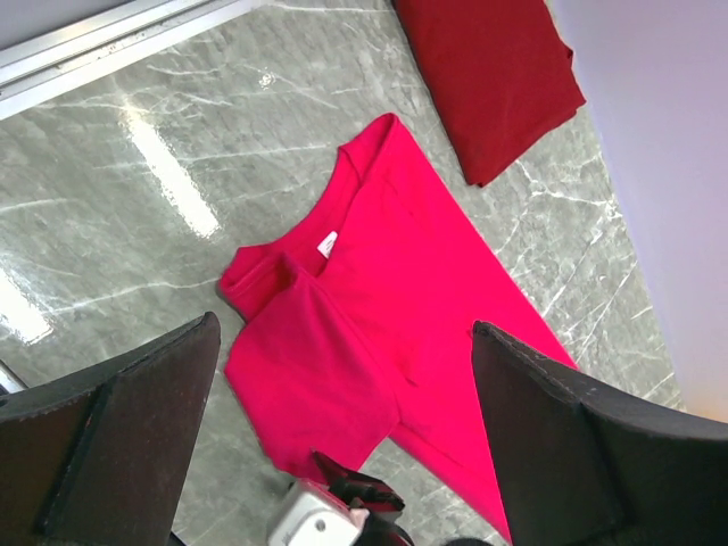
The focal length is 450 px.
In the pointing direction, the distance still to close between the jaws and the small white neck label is 217 mm.
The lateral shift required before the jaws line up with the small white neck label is 31 mm left.
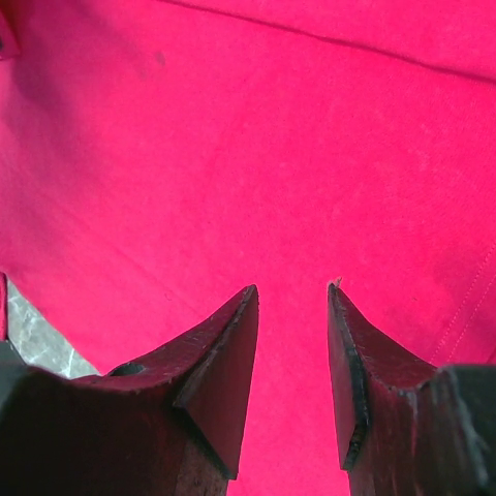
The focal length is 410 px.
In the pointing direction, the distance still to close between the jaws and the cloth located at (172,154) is 138 mm.
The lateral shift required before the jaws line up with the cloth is 85 mm left.
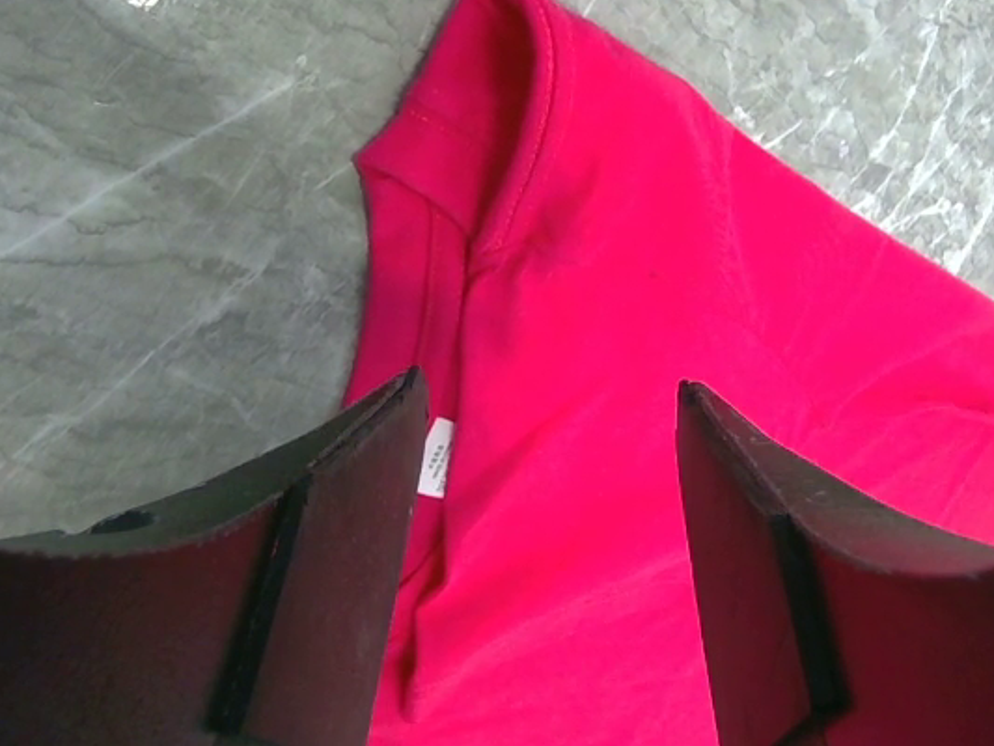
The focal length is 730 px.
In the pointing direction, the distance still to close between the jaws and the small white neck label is 32 mm.
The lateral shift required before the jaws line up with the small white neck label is 36 mm left.
